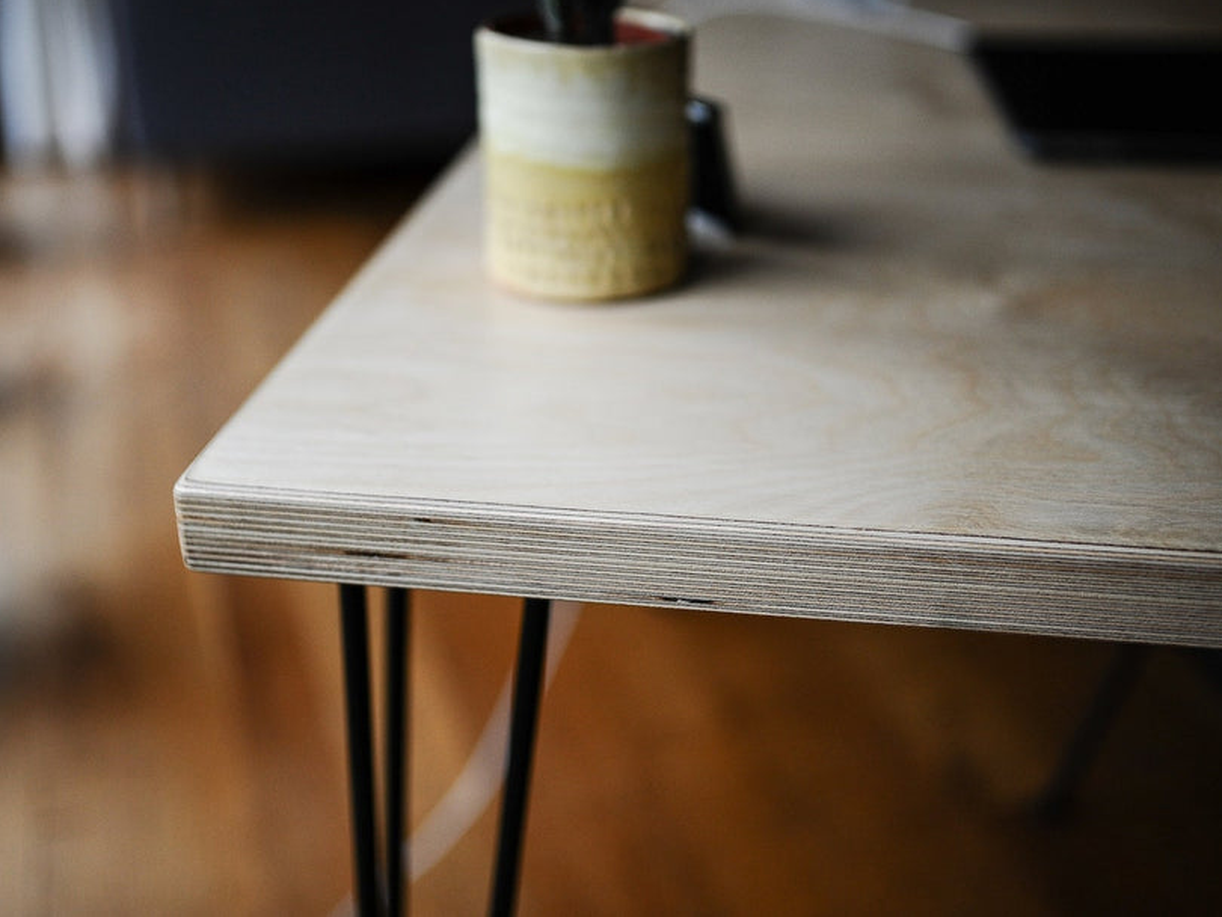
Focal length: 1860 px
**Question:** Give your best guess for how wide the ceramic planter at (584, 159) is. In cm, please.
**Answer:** 8.5 centimetres

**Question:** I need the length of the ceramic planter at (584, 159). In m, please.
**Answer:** 0.121 metres

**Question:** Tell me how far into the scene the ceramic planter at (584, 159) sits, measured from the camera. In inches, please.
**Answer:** 30.2 inches

